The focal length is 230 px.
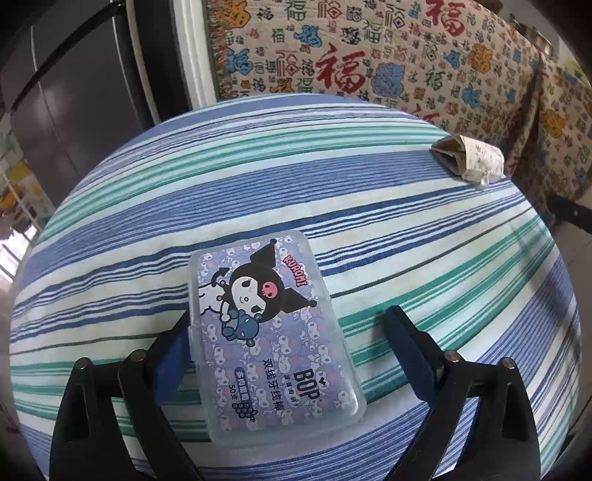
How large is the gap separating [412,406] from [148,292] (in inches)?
6.28

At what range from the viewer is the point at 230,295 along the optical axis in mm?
90

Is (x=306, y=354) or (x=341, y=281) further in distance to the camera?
(x=341, y=281)

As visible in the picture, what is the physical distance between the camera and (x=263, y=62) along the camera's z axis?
0.404 m

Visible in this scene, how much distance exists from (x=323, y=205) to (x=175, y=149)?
0.600 ft

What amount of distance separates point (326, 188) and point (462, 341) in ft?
0.480

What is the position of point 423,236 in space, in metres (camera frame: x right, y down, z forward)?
(0.094, -0.006, 0.146)

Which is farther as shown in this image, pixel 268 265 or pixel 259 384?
pixel 268 265

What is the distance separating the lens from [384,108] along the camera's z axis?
1.001ft

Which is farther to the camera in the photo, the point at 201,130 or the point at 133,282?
the point at 201,130

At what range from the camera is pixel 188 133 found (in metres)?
0.242

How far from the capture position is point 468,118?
0.443 meters

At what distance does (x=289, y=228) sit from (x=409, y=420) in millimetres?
136

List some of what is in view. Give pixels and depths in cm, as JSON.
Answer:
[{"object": "translucent floss-pick box", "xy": [269, 333], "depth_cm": 8.2}, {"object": "round table", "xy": [333, 177], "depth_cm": 18.0}]

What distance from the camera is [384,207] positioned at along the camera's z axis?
0.162m

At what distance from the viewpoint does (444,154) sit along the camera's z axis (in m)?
0.210

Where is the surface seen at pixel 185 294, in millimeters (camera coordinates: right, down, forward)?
(-61, 28, 117)

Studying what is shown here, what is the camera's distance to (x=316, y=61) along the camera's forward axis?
1.315 ft
